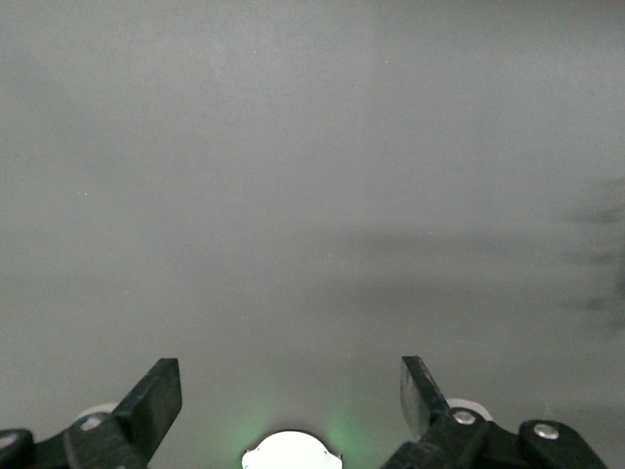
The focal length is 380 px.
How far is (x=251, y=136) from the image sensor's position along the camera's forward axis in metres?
0.550

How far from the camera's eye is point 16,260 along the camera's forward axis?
61.0cm

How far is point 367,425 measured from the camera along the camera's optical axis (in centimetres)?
68.6

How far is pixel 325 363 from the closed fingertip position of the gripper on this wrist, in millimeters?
512

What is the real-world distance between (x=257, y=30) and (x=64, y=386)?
68.3 cm

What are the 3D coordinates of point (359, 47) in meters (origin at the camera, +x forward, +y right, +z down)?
(0.514, 0.061, -0.261)

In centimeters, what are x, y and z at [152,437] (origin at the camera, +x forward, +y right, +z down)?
(12.6, -5.5, 6.7)

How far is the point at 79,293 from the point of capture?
2.047ft

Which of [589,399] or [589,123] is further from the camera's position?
[589,399]

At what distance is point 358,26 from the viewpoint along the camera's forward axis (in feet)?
1.665

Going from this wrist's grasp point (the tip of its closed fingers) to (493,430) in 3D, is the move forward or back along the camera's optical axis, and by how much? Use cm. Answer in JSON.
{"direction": "back", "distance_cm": 5.9}

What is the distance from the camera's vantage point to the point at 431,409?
0.114 meters

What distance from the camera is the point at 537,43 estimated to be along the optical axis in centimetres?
50.8

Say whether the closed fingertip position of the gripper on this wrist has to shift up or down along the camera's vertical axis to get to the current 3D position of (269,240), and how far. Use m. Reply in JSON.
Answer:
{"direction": "up", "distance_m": 0.059}

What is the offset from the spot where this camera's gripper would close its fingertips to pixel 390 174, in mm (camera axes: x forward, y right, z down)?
(396, 121, -157)

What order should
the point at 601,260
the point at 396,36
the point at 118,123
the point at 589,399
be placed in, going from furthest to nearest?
the point at 589,399, the point at 601,260, the point at 118,123, the point at 396,36

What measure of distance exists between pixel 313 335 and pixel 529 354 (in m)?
0.368

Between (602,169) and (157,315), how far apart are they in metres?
0.729

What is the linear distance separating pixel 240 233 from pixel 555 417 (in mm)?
642

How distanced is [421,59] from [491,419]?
618 millimetres

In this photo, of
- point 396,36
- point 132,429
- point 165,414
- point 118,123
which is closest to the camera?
point 132,429

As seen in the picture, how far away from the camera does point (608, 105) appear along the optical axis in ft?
1.734

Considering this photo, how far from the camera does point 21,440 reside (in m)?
0.097

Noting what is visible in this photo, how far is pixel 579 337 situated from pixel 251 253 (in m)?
0.562

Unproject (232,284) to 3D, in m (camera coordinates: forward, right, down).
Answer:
(0.615, -0.134, 0.075)

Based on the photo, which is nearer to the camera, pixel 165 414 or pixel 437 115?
pixel 165 414

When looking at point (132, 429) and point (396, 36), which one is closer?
point (132, 429)
